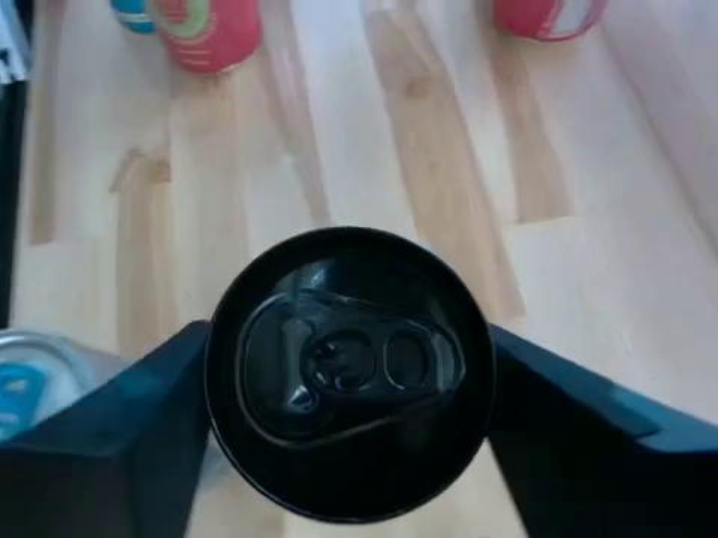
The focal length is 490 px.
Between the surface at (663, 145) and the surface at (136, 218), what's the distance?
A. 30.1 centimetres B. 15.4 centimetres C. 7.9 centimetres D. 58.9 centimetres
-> A
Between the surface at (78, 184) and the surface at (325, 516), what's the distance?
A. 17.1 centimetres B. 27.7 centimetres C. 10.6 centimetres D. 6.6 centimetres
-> B
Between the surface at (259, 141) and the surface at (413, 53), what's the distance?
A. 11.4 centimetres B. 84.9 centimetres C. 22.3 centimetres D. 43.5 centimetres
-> A
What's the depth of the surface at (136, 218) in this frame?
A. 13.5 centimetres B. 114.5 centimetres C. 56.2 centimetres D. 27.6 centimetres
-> D
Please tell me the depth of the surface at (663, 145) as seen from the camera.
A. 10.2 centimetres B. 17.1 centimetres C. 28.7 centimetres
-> C
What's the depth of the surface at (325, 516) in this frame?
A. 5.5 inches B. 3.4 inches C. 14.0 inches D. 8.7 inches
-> B
